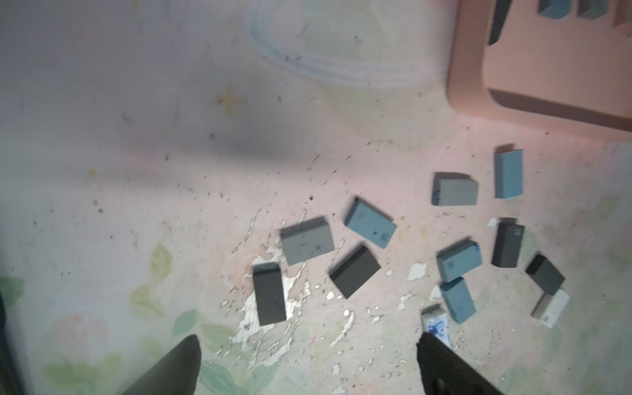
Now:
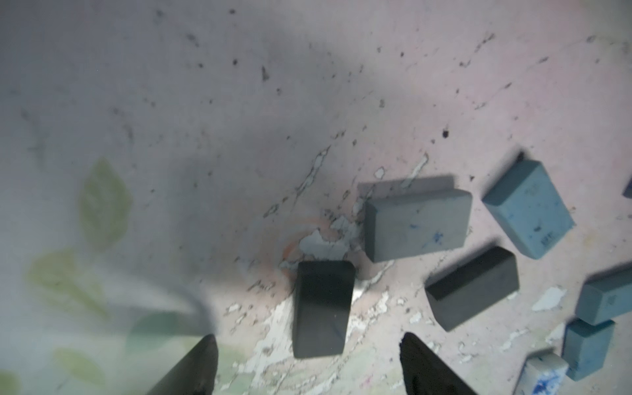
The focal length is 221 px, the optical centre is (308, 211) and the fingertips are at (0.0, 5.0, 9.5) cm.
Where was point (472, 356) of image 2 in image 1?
[380, 316]
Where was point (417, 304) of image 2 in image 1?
[328, 286]
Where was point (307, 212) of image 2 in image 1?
[252, 247]
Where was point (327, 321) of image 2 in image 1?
[271, 301]
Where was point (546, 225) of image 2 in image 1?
[379, 230]
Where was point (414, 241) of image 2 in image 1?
[306, 251]
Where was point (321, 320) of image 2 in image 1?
[267, 301]
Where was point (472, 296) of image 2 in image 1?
[352, 275]
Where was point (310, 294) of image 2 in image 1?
[258, 287]
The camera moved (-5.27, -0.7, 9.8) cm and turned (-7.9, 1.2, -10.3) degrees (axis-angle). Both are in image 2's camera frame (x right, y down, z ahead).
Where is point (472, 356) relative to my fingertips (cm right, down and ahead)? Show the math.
In image 1: (380, 316)
Lens distortion: small
Without the rotation = (380, 316) rotated by (7.9, -1.2, 10.3) degrees = (355, 290)
Shift in x = 355 − 472 = -117 px
Pixels from centre = 355 − 308 = 47 px
Depth = (focal length × move right − pixels from centre × move ahead) ÷ shift = (221 × (-5.27) − 47 × 9.8) ÷ (-117) = (-1164.67 − 460.6) ÷ (-117) = -1625.27 ÷ (-117) = 13.9 cm
Right of the camera ≈ 10.4 cm
Down from the camera ≈ 8.6 cm
Offset = (right, down, depth) − fingertips = (10.4, 8.6, 13.9) − (0.0, 5.0, 9.5) = (10.4, 3.6, 4.4) cm
Is that point where the fingertips would close? no
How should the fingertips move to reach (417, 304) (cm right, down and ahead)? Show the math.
In image 1: (328, 286)
Lens distortion: small
Without the rotation = (328, 286) rotated by (7.9, -1.2, 10.3) degrees = (312, 255)
Shift in x = 312 − 417 = -105 px
Pixels from centre = 312 − 308 = 4 px
Depth = (focal length × move right − pixels from centre × move ahead) ÷ shift = (221 × (-5.27) − 4 × 9.8) ÷ (-105) = (-1164.67 − 39.2) ÷ (-105) = -1203.87 ÷ (-105) = 11.5 cm
Right of the camera ≈ 5.6 cm
Down from the camera ≈ 4.5 cm
Offset = (right, down, depth) − fingertips = (5.6, 4.5, 11.5) − (0.0, 5.0, 9.5) = (5.6, -0.5, 2.0) cm
Is that point where the fingertips would close? no
